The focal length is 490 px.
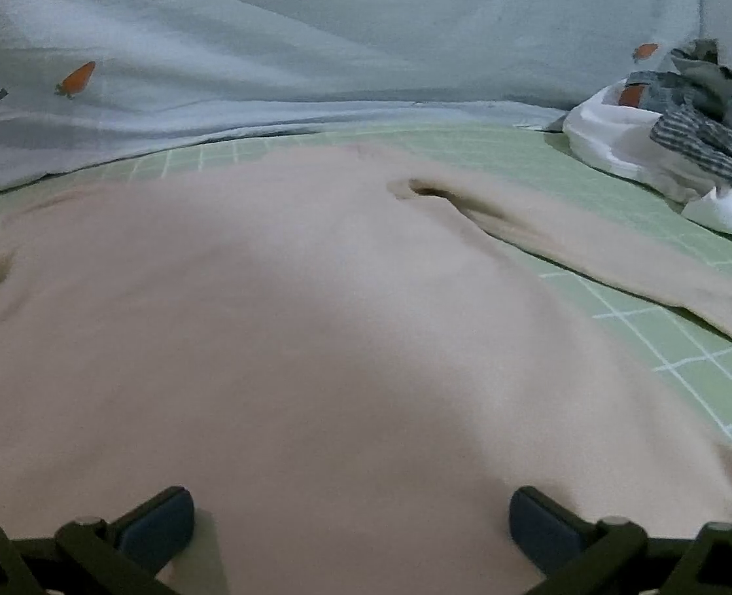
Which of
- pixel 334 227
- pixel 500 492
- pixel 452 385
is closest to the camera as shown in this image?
pixel 500 492

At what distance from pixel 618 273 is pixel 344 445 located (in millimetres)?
226

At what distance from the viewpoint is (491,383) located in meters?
0.197

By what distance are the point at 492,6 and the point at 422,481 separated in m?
0.631

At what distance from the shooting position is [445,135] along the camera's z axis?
0.595 m

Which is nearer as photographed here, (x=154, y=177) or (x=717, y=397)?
(x=717, y=397)

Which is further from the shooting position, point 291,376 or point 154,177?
point 154,177

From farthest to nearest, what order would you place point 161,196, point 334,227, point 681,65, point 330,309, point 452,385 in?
point 681,65 > point 161,196 > point 334,227 > point 330,309 > point 452,385

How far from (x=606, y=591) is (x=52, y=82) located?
2.131 feet

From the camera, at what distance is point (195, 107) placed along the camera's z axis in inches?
21.43

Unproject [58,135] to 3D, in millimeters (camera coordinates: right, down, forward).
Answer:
(-368, -214, 493)

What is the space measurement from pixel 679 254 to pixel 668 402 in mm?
198

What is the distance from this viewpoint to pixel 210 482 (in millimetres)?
149

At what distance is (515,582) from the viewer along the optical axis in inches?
4.72

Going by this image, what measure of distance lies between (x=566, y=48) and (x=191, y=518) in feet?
2.482

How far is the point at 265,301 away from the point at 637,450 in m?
0.184

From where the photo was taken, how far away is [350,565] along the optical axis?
12.5 centimetres

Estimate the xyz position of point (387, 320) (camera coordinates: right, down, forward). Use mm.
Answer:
(10, 11, 230)

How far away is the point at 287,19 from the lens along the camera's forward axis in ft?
1.670

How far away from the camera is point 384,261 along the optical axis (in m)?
0.279

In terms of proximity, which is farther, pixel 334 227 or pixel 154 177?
pixel 154 177

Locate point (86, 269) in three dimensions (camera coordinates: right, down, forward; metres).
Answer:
(-0.181, -0.024, 0.283)

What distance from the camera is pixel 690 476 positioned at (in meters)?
0.153
